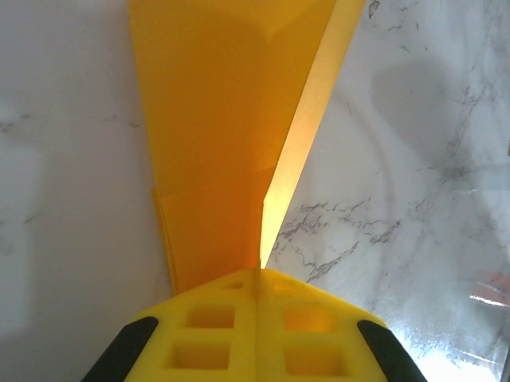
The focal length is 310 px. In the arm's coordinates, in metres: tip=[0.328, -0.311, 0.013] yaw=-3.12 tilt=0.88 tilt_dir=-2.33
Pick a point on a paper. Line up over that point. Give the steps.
Paper: at (215, 135)
Spot straight below the gripper: (250, 284)
Offset right in the picture ~ -0.017 m
Offset up in the picture ~ 0.043 m
Picture right, in the arm's axes = (cos(yaw), sin(yaw)) = (cos(-3.12), sin(-3.12)) = (-1.000, -0.022)
Picture up, in the arm's axes = (-sin(yaw), cos(yaw)) = (0.022, -1.000)
Move = offset right * picture right + offset up * picture up = -0.017 * (-1.000, -0.022) + 0.043 * (0.022, -1.000) = (0.018, -0.043) m
New position = tip + move = (0.328, -0.311) + (0.018, -0.043) = (0.346, -0.354) m
Distance to move = sqrt(0.018**2 + (-0.043)**2) = 0.047 m
Lined up already (within 0.02 m)? 0.047 >= 0.02, so no
